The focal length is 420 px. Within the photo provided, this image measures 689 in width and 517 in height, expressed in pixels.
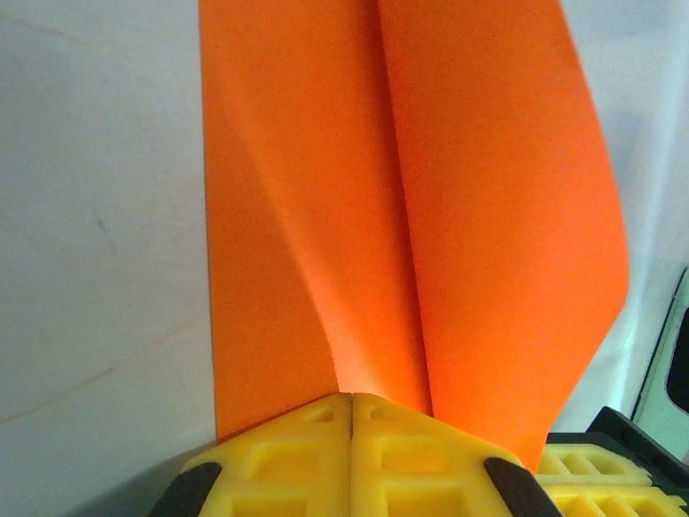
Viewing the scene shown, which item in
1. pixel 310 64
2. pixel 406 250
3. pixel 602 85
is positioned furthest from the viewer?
pixel 602 85

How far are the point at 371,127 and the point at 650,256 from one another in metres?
0.274

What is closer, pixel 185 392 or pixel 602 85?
pixel 185 392

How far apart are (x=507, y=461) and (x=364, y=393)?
0.033 meters

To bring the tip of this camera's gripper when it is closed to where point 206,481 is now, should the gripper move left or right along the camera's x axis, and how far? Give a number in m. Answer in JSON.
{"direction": "left", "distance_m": 0.022}

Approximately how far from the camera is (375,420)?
0.255 ft

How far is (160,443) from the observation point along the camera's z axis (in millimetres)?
65

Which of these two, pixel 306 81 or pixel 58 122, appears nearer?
pixel 58 122

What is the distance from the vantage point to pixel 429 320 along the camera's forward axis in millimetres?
101

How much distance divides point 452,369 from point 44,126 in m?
0.092

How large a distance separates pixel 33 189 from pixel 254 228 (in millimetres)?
29

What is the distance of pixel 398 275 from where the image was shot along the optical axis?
0.095 metres

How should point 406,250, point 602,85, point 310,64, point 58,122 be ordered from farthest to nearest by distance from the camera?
1. point 602,85
2. point 406,250
3. point 310,64
4. point 58,122

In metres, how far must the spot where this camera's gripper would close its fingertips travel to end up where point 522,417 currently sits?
0.048

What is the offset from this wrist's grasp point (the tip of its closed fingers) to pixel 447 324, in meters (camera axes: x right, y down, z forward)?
(0.022, -0.019, 0.004)

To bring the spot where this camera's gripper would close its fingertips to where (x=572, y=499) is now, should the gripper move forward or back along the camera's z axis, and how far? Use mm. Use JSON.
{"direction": "forward", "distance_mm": 32}

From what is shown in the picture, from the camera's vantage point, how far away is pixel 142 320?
5.9 centimetres

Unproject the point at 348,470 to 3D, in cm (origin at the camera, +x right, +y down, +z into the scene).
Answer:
(0.0, 3.2, 6.3)

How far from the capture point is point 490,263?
0.089 metres

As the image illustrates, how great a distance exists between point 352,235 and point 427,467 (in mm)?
44

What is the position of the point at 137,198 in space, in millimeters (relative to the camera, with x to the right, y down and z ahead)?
(-27, -8, 55)

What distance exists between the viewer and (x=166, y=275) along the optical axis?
0.060 meters

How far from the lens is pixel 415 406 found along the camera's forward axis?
0.357ft

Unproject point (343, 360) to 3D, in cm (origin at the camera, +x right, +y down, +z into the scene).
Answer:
(0.0, 2.1, 8.7)

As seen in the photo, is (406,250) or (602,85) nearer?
(406,250)

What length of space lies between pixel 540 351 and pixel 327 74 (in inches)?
3.05

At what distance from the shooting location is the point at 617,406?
0.314 m
